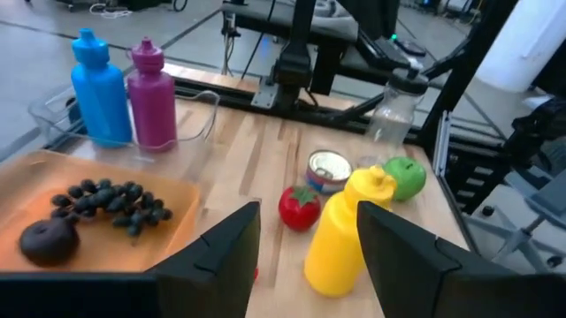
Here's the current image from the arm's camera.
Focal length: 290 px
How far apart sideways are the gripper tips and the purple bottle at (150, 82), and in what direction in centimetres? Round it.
Left by 23 cm.

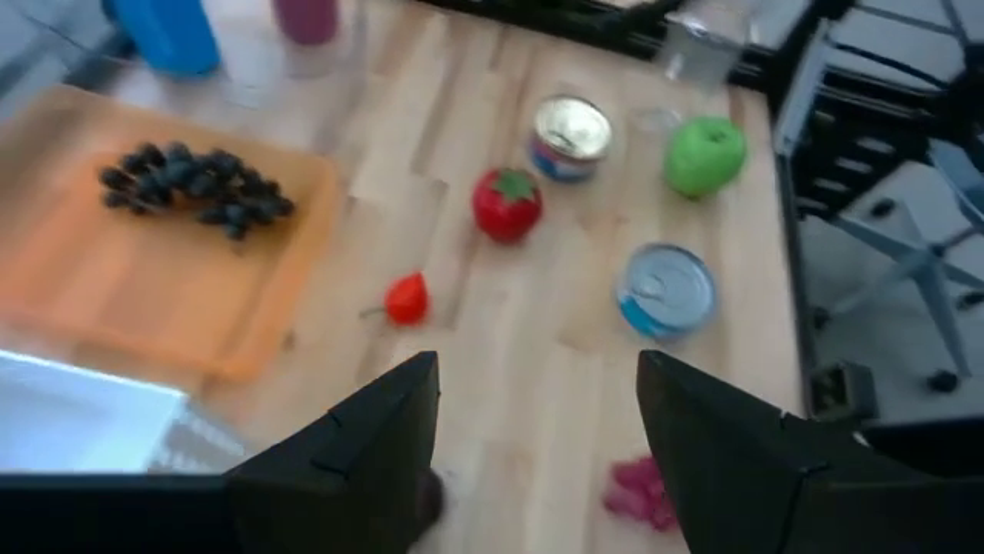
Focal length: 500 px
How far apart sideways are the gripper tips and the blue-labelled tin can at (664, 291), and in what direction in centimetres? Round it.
Right by 14 cm.

